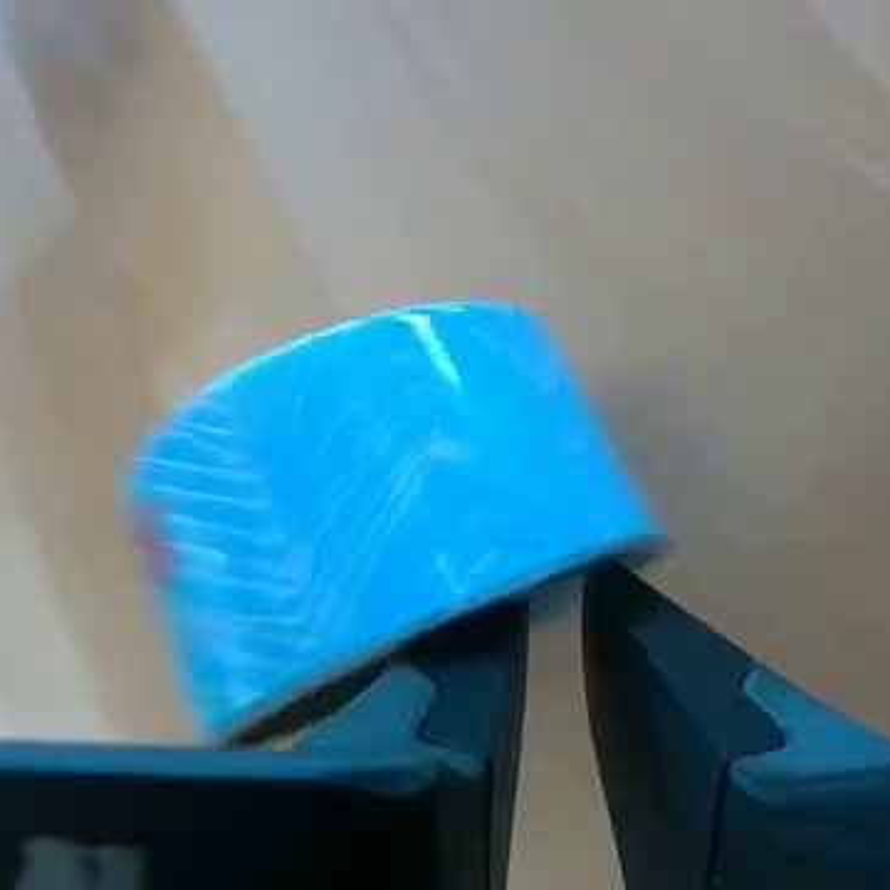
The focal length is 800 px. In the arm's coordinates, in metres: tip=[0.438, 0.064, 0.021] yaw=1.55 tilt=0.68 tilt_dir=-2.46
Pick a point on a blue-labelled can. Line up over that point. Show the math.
Blue-labelled can: at (384, 495)
Spot straight below the gripper: (550, 592)
Gap right in the picture ~ -0.006 m
Gap up in the picture ~ 0.011 m
Picture right, in the arm's axes = (cos(yaw), sin(yaw)) = (cos(1.55), sin(1.55)) = (0.021, 1.000)
Picture up, in the arm's axes = (-sin(yaw), cos(yaw)) = (-1.000, 0.021)
Move = gap right * picture right + gap up * picture up = -0.006 * (0.021, 1.000) + 0.011 * (-1.000, 0.021) = (-0.011, -0.006) m
Target = tip + move = (0.438, 0.064) + (-0.011, -0.006) = (0.427, 0.058) m
Length of the move = sqrt((-0.011)**2 + (-0.006)**2) = 0.013 m
Lined up to begin with (within 0.02 m)? 0.013 < 0.02, so yes
